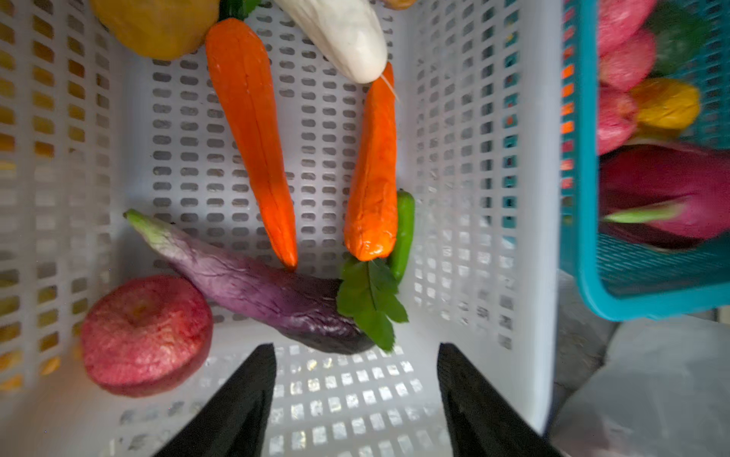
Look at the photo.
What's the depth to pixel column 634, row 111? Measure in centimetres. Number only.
22.2

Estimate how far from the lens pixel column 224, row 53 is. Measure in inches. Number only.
5.8

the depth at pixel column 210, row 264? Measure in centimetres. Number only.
14.9

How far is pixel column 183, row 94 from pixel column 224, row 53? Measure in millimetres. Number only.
48

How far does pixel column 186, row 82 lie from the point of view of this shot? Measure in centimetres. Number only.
17.1

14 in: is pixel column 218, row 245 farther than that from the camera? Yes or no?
No

